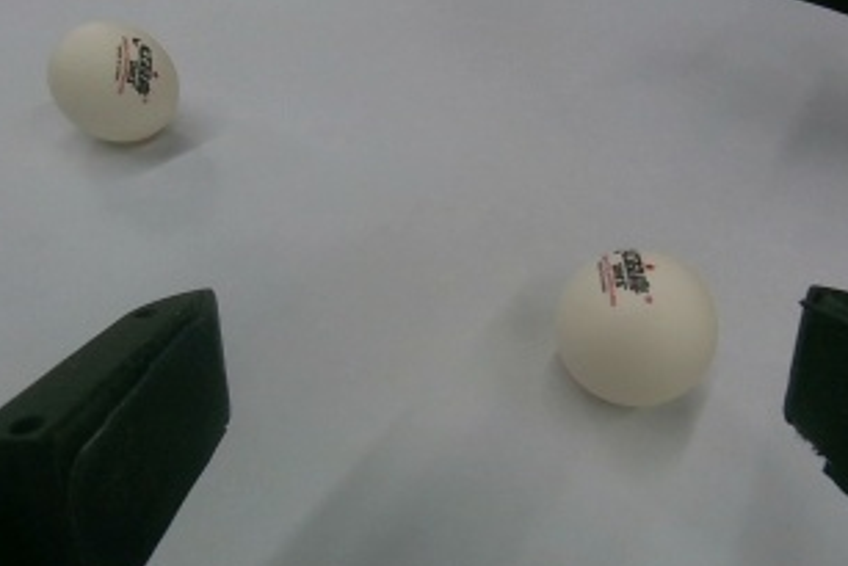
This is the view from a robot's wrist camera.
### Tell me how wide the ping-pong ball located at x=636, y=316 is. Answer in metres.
0.038 m

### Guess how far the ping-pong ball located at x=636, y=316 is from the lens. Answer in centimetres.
13.7 cm

